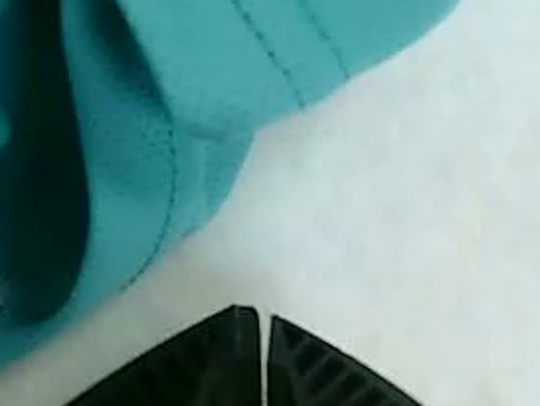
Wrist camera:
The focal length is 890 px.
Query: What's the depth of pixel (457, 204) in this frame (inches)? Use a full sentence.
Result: Relative to the camera, pixel (457, 204) sits at a depth of 5.2 inches.
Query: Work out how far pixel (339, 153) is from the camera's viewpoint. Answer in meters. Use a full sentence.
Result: Pixel (339, 153) is at a depth of 0.133 meters.
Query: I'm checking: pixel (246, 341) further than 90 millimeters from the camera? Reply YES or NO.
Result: YES.
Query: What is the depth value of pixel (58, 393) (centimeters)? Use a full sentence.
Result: The estimated depth of pixel (58, 393) from the camera is 13.0 centimeters.
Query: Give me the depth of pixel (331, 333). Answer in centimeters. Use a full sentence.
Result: Pixel (331, 333) lies at roughly 13.0 centimeters from the camera.
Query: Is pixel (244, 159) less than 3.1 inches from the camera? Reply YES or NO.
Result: NO.
